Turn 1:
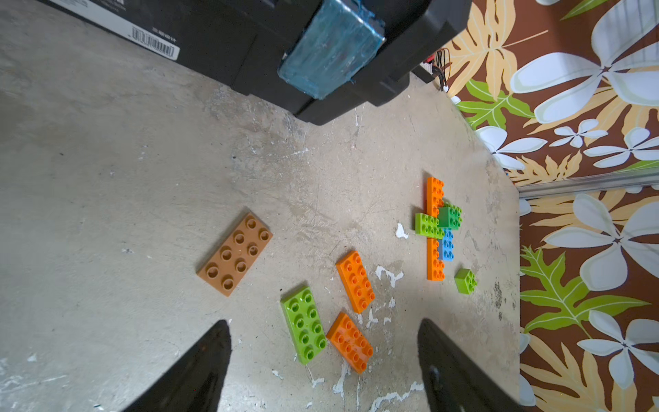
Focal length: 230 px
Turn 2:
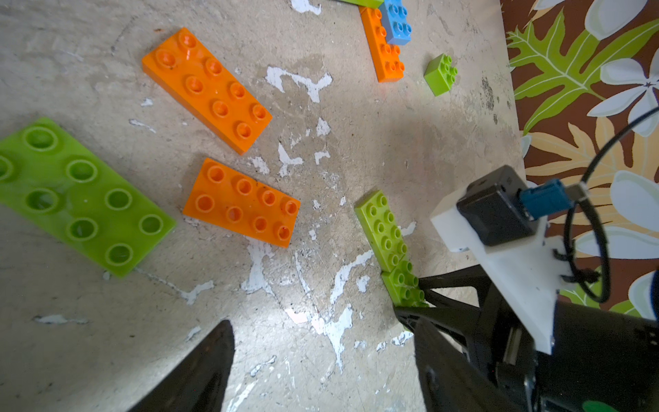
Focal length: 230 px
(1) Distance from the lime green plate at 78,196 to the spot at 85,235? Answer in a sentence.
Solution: I'd say 1.6 centimetres.
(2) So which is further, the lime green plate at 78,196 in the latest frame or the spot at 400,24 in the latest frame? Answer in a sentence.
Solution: The spot at 400,24 in the latest frame is farther.
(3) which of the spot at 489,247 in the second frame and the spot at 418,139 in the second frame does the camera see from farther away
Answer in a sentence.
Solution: I'd go with the spot at 418,139 in the second frame.
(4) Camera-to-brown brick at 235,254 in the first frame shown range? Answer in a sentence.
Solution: It's 20.1 centimetres away.
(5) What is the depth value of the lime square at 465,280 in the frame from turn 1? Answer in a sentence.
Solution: It's 42.3 centimetres away.
